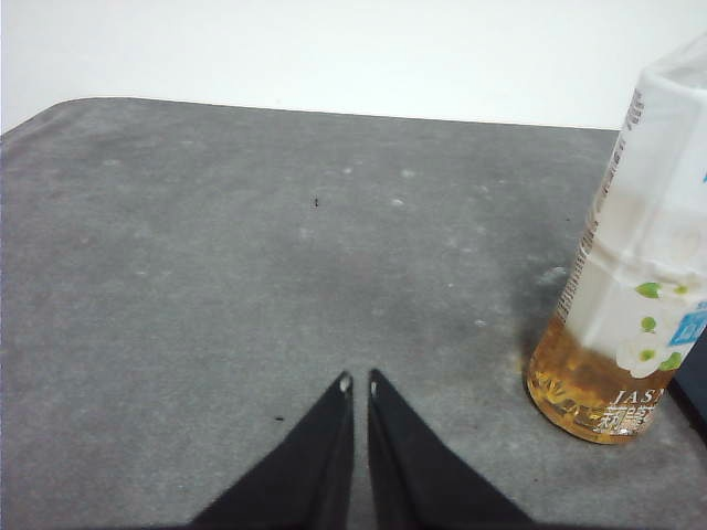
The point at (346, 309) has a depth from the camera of 13.1 inches.
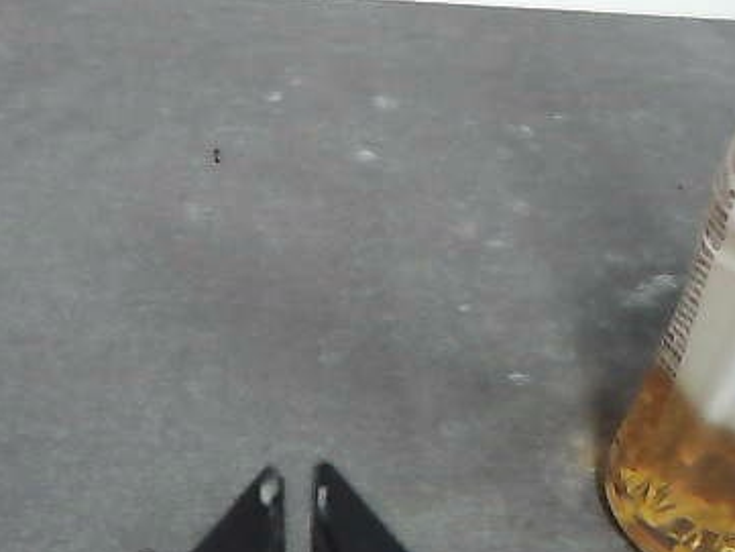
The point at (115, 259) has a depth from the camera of 14.6 inches.
